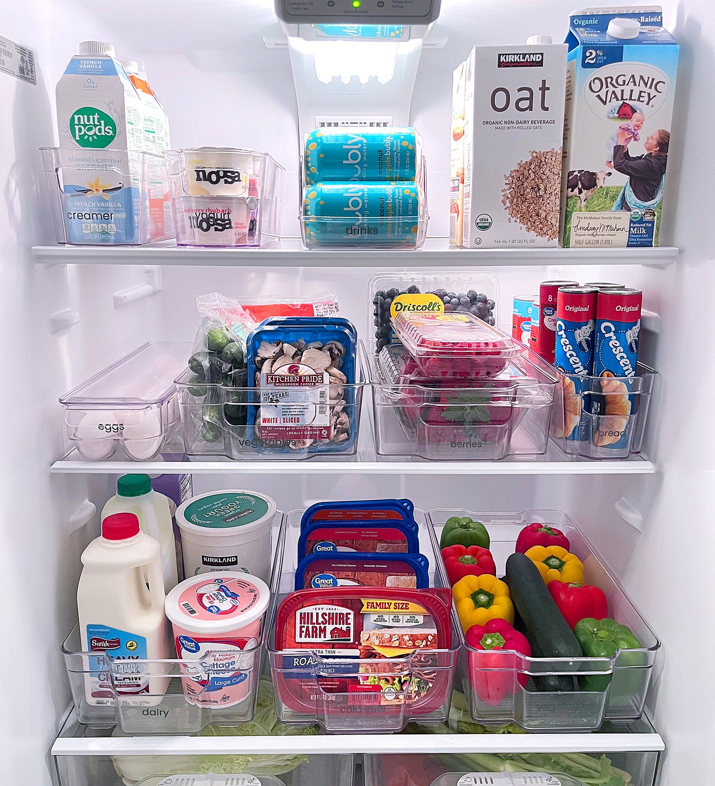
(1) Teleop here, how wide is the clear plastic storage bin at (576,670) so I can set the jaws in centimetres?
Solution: Approximately 18.3 centimetres
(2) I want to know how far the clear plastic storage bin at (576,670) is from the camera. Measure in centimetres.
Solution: Approximately 100.2 centimetres
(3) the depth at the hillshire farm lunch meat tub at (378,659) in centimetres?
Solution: Approximately 100.2 centimetres
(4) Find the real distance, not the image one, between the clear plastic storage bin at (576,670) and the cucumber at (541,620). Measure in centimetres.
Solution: Approximately 6.8 centimetres
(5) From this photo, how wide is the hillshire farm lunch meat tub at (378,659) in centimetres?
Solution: Approximately 18.8 centimetres
